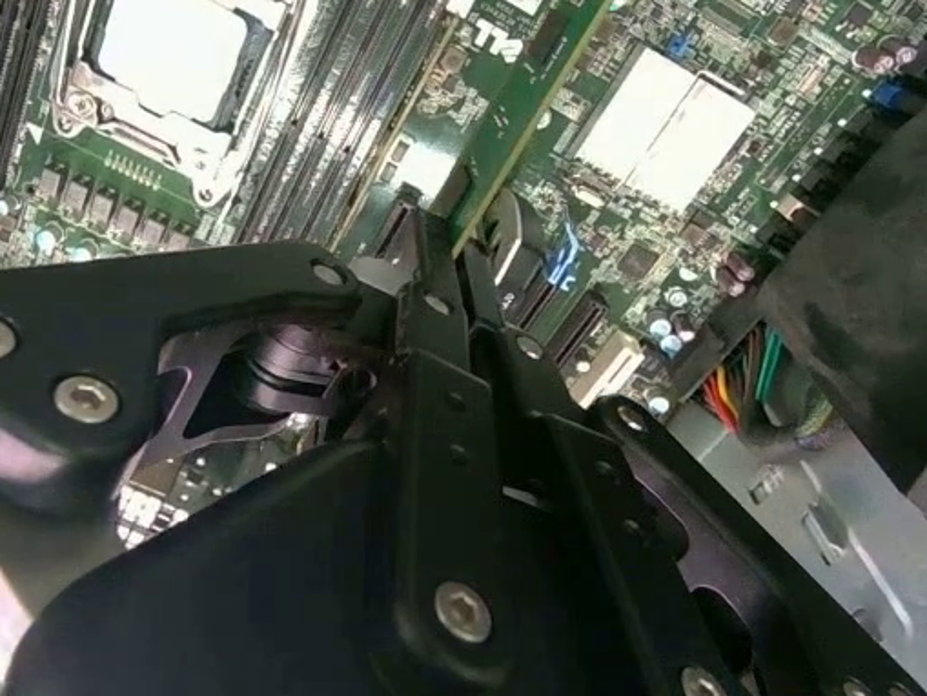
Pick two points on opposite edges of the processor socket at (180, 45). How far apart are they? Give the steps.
Physical span ~ 7.6 cm
Edges: (65, 9), (282, 78)
Span in the image = sqrt((282 - 65)**2 + (78 - 9)**2) = 228 px
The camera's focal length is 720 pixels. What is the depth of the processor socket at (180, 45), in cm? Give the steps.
Depth = focal length * physical span / span in the image = 720 * 7.6 / 228 = 24.0 cm
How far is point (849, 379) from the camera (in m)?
0.19
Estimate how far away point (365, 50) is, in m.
0.24
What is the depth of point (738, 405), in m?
0.25
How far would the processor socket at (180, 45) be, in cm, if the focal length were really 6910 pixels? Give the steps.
Depth = focal length * physical span / span in the image = 6910 * 7.6 / 228 = 230.3 cm
